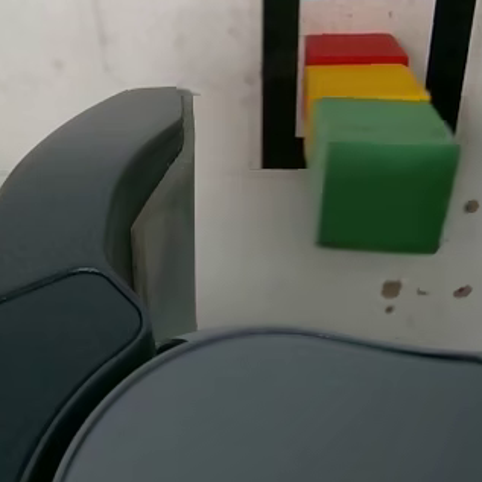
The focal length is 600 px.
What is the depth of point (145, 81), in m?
0.303
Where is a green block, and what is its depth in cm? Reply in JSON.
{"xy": [383, 154], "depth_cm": 18.4}
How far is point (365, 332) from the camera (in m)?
0.355
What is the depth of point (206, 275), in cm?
34.9
